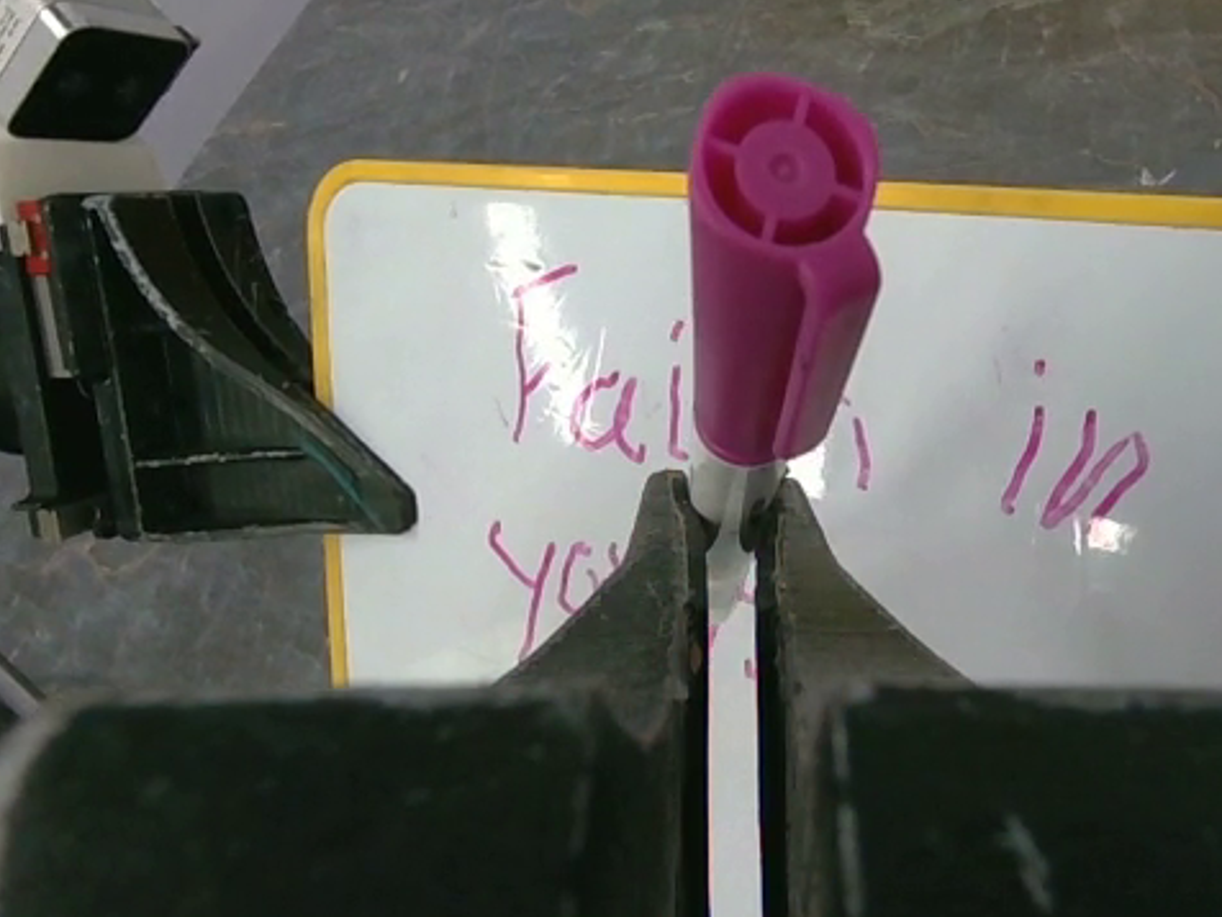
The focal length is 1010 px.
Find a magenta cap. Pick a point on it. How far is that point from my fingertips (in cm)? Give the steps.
Where the fingertips would meet: pixel (735, 505), depth: about 14.9 cm
Magenta cap: pixel (786, 155), depth: about 6.2 cm
Ahead = object depth - fingertip depth = 6.2 - 14.9 = -8.7 cm
Right of the fingertips: about 0.4 cm
Down from the fingertips: about -3.2 cm
Straight-line distance = sqrt(ahead^2 + right^2 + down^2) = sqrt((-8.7)^2 + 0.4^2 + (-3.2)^2) = 9.3 cm
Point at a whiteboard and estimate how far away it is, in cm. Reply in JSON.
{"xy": [1161, 443], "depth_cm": 19.5}
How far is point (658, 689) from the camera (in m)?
0.079
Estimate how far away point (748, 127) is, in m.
0.063
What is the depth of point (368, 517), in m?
0.285
